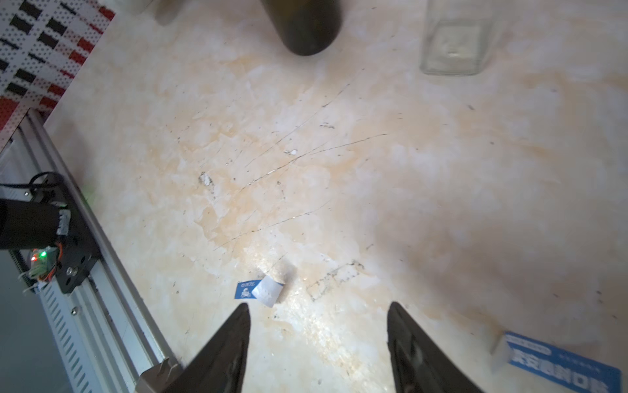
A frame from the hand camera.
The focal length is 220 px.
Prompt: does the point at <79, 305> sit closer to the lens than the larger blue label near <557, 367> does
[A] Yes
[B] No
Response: B

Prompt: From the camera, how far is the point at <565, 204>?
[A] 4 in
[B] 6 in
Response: B

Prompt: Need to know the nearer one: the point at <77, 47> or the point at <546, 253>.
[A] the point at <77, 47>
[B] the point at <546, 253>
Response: B

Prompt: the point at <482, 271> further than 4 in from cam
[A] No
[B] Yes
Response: B

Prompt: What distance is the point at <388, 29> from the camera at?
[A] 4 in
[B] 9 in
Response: B

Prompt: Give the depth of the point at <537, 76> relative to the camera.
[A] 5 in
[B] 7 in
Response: B

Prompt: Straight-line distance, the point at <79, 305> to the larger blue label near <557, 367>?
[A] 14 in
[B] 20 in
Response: B

